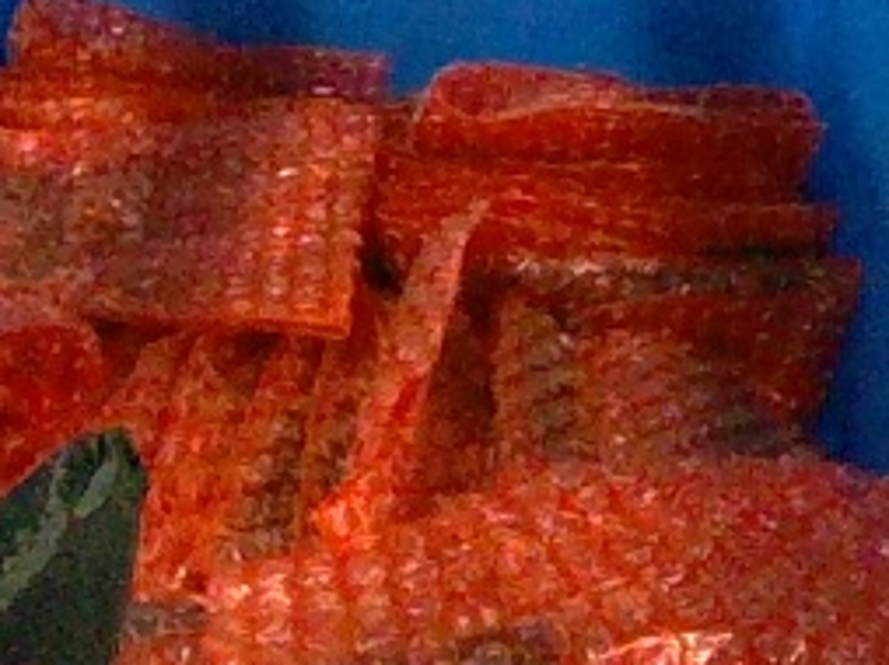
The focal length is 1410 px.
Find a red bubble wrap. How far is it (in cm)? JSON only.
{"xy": [726, 141], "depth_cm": 47.3}
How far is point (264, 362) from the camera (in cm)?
38.6
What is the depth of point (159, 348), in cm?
38.7
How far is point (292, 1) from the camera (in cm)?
54.9
